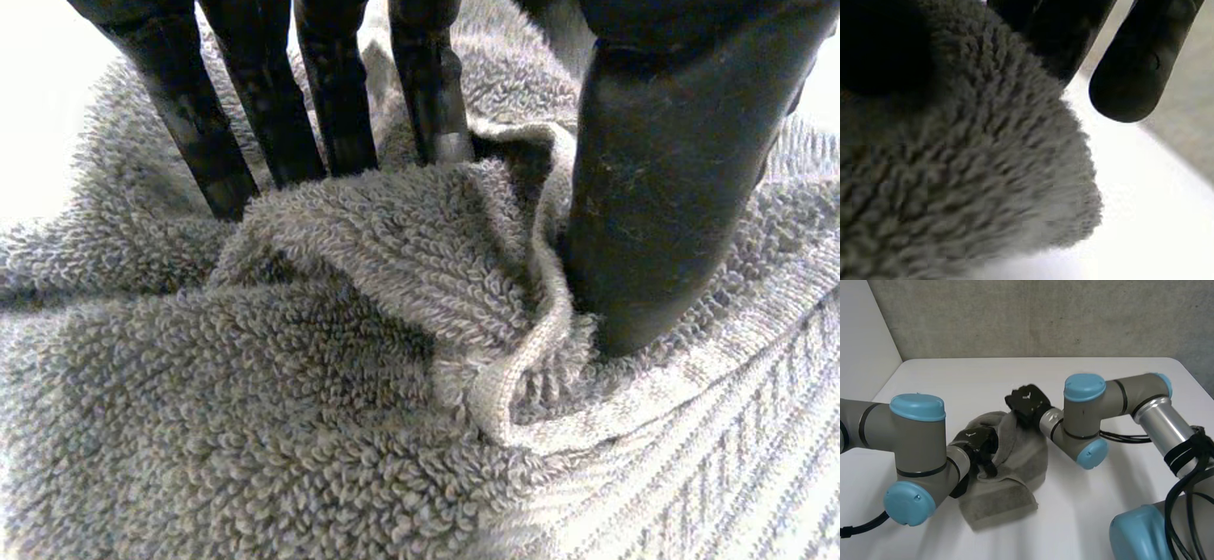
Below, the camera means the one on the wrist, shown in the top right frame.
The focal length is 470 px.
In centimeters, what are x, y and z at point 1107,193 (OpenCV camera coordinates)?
(6.0, 4.0, 36.2)

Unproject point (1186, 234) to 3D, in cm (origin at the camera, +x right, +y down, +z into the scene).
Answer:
(12.2, 7.3, 37.7)

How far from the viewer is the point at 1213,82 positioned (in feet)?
1.77

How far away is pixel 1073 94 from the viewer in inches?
21.65

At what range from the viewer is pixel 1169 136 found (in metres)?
0.56

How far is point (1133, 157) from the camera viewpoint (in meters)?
0.47

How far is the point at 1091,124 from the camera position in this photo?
478mm

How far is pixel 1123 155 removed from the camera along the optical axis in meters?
0.46

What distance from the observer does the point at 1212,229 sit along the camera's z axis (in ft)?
1.36

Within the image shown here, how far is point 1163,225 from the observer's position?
1.214 feet

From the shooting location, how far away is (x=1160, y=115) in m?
0.57
